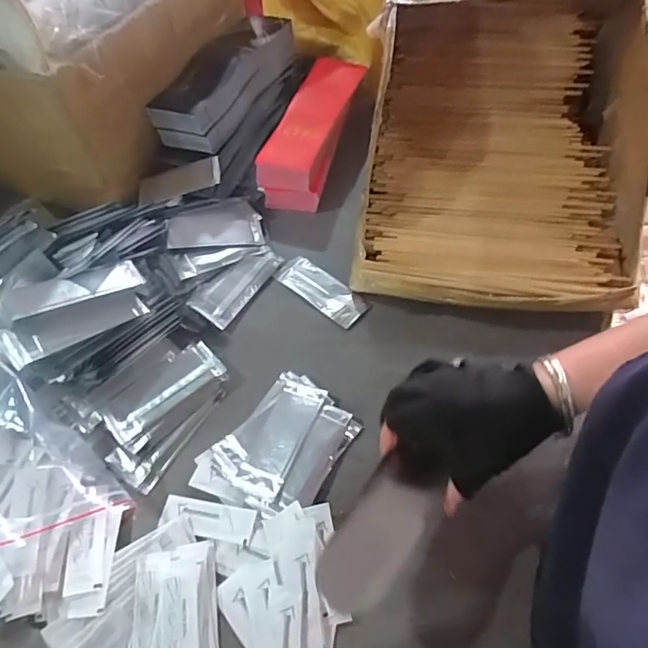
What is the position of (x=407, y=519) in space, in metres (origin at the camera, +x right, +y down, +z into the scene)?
(0.062, 0.145, 0.367)

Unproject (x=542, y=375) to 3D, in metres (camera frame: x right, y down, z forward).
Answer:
(0.166, 0.039, 0.377)

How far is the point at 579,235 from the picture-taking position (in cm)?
57.8

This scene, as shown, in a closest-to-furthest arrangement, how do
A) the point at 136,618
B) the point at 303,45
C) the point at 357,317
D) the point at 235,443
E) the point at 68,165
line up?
the point at 136,618 → the point at 235,443 → the point at 357,317 → the point at 68,165 → the point at 303,45

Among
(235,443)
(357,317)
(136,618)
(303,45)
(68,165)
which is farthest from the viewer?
(303,45)

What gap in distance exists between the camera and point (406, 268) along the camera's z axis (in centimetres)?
55.2

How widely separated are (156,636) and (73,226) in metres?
0.457

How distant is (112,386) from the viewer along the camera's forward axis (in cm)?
51.5

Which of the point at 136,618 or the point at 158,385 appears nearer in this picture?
the point at 136,618

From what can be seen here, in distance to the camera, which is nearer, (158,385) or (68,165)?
(158,385)

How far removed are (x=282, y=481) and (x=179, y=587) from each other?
119 millimetres

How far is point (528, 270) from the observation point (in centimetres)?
54.5

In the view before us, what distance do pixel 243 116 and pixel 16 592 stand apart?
2.040 feet

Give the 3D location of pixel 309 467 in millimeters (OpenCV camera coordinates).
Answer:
(-14, 137, 472)

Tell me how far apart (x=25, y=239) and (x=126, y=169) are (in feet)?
0.554

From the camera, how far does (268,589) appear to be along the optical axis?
16.11 inches

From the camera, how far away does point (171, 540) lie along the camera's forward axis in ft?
1.454

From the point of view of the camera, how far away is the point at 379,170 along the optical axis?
0.650m

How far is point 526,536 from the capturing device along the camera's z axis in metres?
0.431

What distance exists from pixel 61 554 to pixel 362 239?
43.3 centimetres

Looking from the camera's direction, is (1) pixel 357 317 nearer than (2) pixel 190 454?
No

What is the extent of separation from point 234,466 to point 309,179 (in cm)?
37.9

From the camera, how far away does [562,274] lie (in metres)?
0.542
